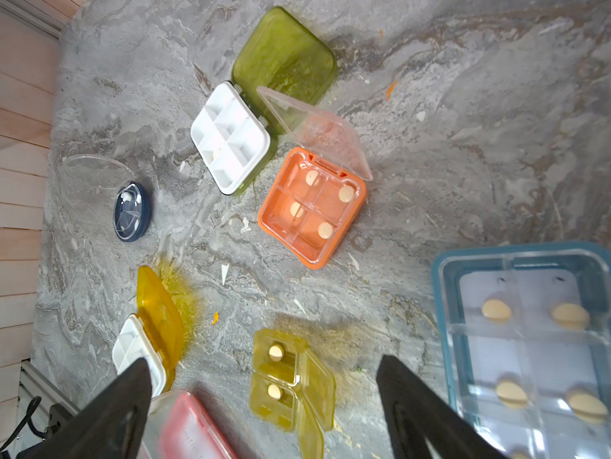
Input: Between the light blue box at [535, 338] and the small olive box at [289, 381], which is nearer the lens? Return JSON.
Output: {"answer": "light blue box"}
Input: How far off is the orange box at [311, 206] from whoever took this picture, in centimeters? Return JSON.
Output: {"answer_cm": 19.8}
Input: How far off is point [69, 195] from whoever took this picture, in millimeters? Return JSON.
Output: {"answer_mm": 427}
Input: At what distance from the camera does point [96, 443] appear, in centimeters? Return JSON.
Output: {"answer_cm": 5.8}
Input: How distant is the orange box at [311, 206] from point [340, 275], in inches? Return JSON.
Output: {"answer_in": 2.1}
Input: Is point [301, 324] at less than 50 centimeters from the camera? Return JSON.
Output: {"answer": true}
